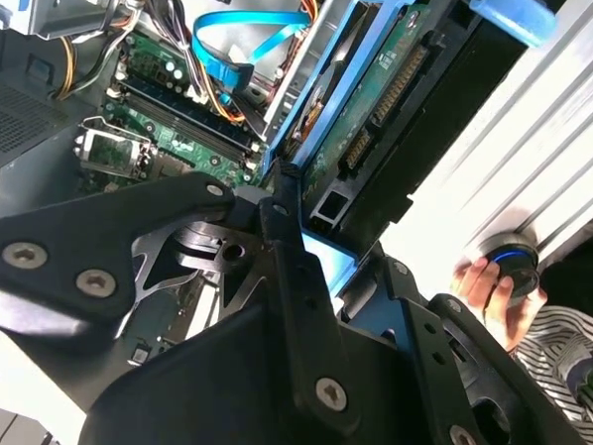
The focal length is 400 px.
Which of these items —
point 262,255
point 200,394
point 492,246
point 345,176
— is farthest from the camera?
point 492,246

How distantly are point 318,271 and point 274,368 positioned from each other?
1.14 inches

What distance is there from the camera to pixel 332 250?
125 mm

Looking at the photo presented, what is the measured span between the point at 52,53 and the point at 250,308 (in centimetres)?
42.0

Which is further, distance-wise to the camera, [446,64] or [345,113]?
[345,113]

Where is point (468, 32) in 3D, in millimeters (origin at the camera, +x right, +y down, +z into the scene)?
(43, -47, 98)

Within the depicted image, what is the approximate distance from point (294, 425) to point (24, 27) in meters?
0.272

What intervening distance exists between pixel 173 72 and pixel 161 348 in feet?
0.904

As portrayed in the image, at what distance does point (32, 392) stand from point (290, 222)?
0.071 metres

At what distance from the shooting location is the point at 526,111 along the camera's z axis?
1.300 ft

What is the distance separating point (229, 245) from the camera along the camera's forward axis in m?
0.108

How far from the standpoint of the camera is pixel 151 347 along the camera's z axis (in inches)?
15.56

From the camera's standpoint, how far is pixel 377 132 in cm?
11.5

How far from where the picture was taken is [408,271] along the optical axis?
12.7 cm

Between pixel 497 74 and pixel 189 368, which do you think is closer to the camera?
pixel 189 368

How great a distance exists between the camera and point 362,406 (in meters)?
0.064

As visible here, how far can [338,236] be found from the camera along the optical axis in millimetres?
129

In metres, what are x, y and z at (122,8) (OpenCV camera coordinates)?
(-0.145, -0.178, 0.322)

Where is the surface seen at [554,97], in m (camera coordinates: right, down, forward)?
(0.255, -0.124, 0.388)

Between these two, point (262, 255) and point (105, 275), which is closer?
point (105, 275)

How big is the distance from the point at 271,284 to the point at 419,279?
46.9 centimetres

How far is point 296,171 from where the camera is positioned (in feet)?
0.491

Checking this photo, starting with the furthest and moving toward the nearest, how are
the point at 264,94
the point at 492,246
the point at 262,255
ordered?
the point at 492,246 > the point at 264,94 > the point at 262,255
